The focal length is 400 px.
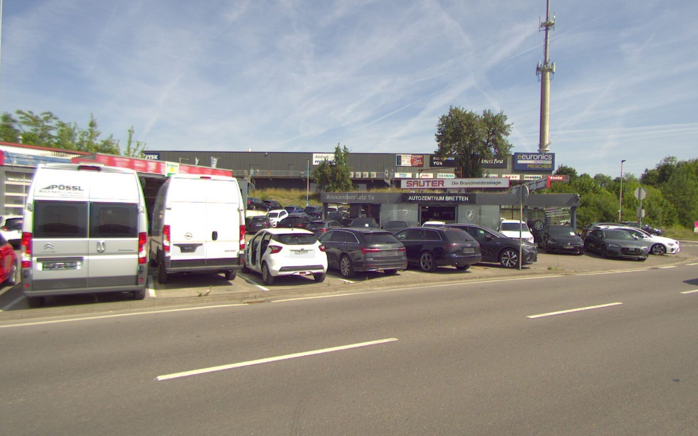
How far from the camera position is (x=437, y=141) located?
2108 inches

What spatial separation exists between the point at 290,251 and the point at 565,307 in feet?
21.4

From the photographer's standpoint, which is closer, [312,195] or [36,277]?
[36,277]

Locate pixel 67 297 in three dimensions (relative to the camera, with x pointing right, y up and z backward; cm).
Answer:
(-583, -157, -837)

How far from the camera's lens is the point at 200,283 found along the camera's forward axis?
401 inches

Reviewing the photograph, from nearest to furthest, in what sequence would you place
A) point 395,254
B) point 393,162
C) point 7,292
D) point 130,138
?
point 7,292
point 395,254
point 130,138
point 393,162

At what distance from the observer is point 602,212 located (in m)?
51.4

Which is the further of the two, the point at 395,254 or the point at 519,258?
the point at 519,258

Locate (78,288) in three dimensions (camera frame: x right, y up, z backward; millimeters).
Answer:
(-5051, -1267, -7540)

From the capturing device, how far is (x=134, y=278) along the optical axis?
7.97m

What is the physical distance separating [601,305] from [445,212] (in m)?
30.2

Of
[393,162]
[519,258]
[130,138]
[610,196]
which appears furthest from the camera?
[393,162]

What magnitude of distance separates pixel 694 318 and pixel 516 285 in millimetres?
3819

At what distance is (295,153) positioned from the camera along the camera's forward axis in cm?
7613

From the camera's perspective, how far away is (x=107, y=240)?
306 inches

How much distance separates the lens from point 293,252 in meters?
10.7

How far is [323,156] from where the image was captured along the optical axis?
213ft

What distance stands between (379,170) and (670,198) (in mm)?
44891

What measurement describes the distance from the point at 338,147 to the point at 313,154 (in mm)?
12095

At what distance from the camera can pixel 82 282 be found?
757 centimetres

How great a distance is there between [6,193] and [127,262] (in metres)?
24.8

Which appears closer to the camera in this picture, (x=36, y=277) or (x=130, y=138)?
(x=36, y=277)

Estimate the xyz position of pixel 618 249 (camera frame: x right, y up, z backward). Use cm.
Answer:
(1332, -151, -1999)
